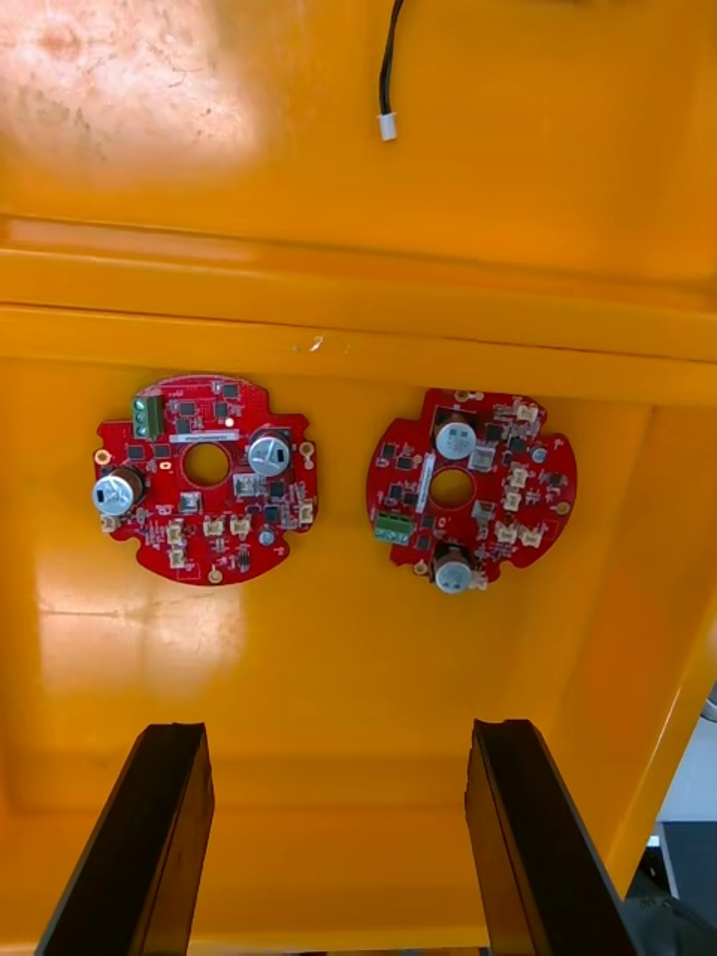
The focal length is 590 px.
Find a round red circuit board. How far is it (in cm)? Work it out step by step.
Location: (519, 493)
Opposite edges: (368, 491), (575, 491)
Span in the image = 575 - 368 = 207 px
True span ≈ 9.0 cm
Distance from the camera = focal length · true span / span in the image = 590 · 9.0 / 207 = 25.7 cm
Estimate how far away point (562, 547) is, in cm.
28.3
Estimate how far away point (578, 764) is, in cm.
30.6
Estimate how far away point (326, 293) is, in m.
0.168
